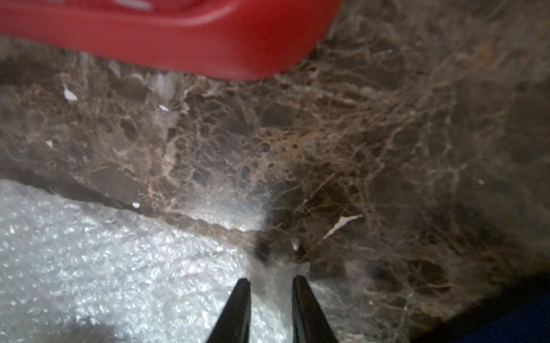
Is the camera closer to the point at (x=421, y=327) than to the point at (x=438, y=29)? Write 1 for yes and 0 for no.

0

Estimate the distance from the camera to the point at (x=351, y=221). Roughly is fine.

The photo places the point at (x=351, y=221) at a depth of 9 cm.

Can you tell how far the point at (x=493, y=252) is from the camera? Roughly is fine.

The photo places the point at (x=493, y=252) at a depth of 8 cm.

